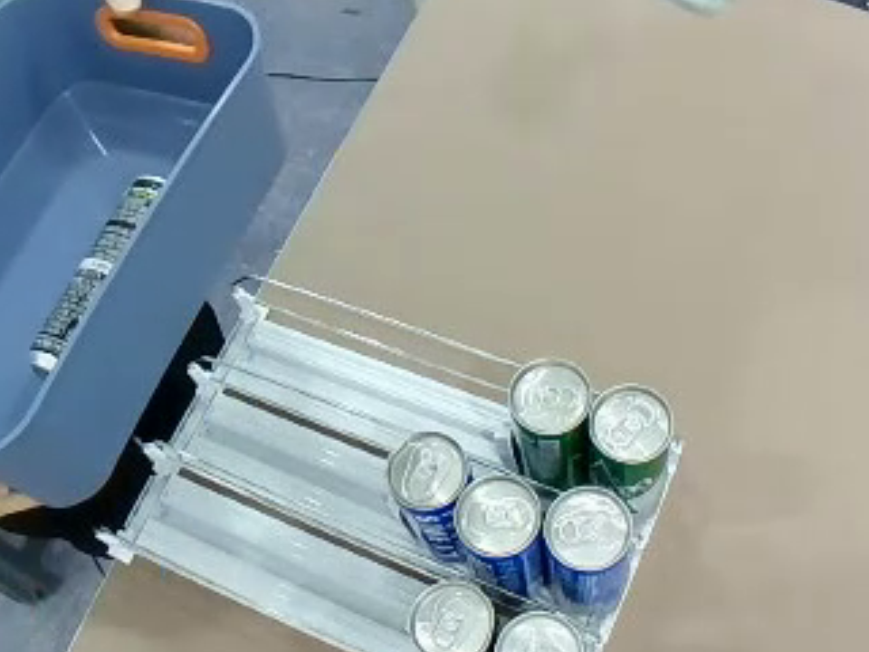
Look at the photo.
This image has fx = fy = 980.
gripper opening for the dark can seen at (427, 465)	4.0cm.
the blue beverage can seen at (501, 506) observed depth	57.2cm.
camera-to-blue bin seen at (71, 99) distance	64.4cm.
